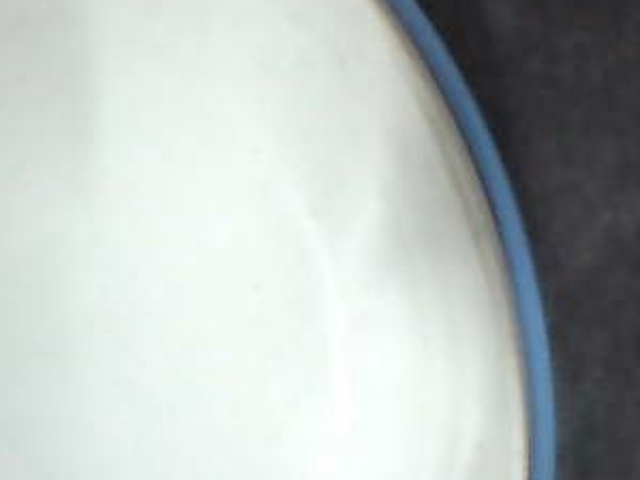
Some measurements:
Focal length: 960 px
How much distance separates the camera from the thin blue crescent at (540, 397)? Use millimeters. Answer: 150 mm
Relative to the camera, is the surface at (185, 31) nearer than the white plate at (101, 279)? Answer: Yes
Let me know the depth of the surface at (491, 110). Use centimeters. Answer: 15.8 cm
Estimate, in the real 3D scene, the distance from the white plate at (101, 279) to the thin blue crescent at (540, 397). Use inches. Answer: 3.9 in
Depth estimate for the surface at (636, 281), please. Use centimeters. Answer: 15.0 cm
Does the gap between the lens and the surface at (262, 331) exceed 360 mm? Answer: No
